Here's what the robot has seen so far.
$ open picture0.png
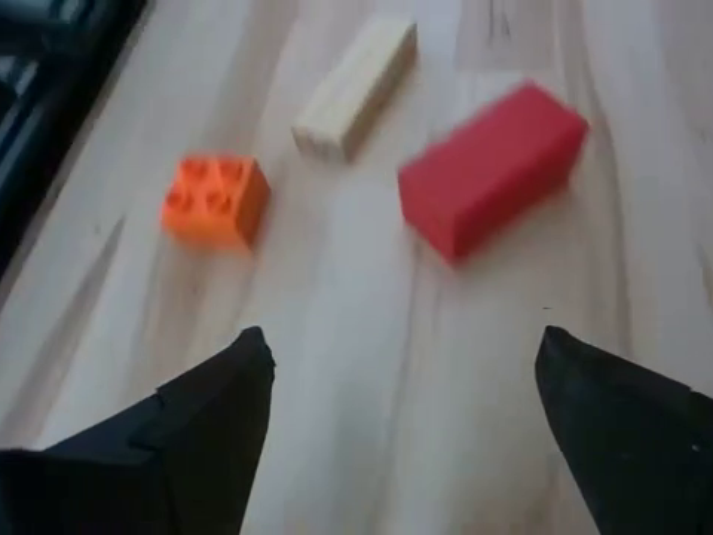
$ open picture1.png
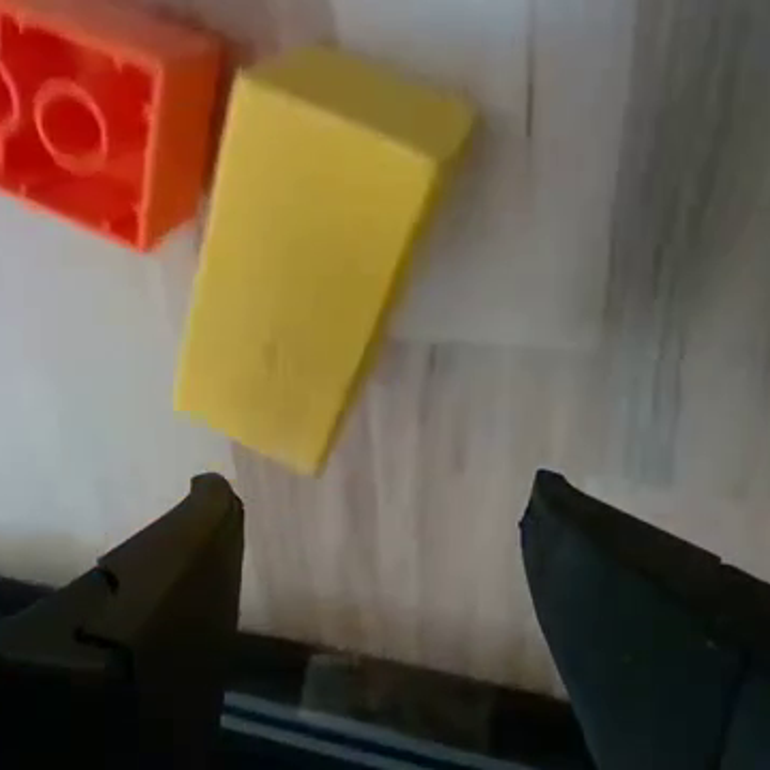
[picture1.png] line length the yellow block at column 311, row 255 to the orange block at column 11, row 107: 5.7 cm.
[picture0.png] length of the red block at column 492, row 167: 6.7 cm.
